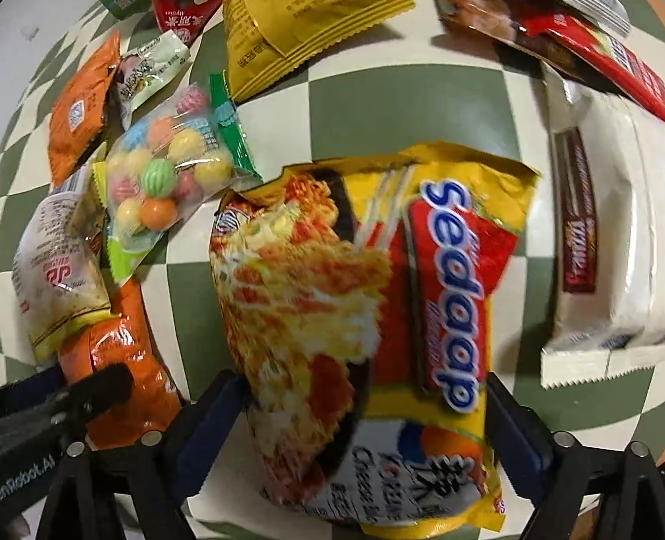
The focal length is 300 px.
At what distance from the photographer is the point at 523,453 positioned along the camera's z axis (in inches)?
2.30

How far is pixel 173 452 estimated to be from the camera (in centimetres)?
5.7

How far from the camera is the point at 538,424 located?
0.063 meters

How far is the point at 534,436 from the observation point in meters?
0.060

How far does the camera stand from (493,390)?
0.080 metres

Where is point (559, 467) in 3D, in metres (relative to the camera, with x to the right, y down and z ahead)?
(0.054, 0.048, 0.047)

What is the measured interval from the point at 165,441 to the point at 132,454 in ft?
0.034

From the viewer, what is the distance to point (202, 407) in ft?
0.252

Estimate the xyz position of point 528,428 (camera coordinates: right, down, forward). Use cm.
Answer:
(5.4, 4.3, 6.3)

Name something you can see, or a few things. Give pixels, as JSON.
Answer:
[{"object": "long red packet", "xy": [644, 83]}, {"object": "white pack", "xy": [619, 251]}]

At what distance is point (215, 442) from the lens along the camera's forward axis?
0.246 ft

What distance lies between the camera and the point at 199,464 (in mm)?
64
